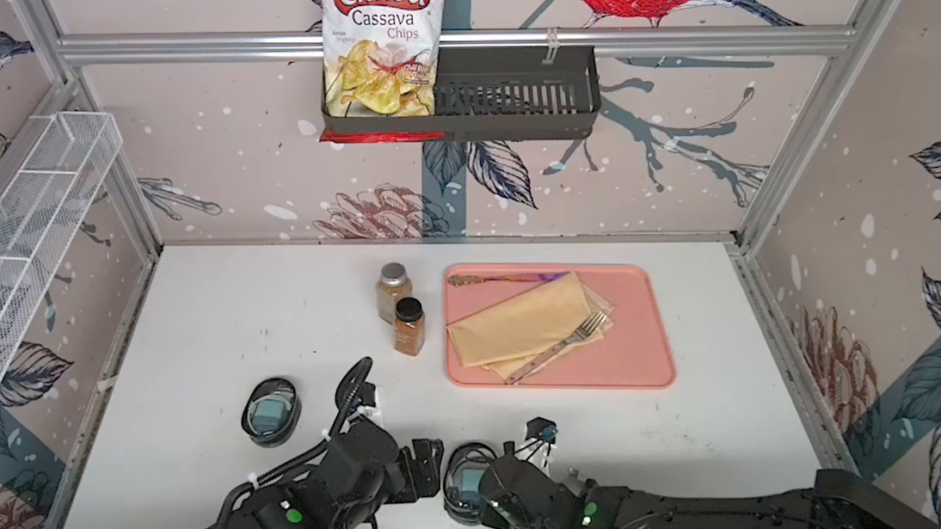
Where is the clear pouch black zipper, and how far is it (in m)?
(271, 411), 0.969 m
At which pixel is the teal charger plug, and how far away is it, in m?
(268, 415), 0.957 m
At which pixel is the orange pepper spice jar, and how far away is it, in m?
(410, 325), 1.002 m
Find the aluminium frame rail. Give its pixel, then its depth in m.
(72, 45), 0.939 m
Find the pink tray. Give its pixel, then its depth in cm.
(508, 324), 109.2 cm
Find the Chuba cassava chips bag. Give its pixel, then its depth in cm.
(381, 13), 83.9 cm
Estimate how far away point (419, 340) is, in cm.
104.5
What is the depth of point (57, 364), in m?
0.975
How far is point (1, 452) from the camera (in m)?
0.845
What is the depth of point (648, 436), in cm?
96.3
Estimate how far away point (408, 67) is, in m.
0.863
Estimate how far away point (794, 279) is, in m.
1.128
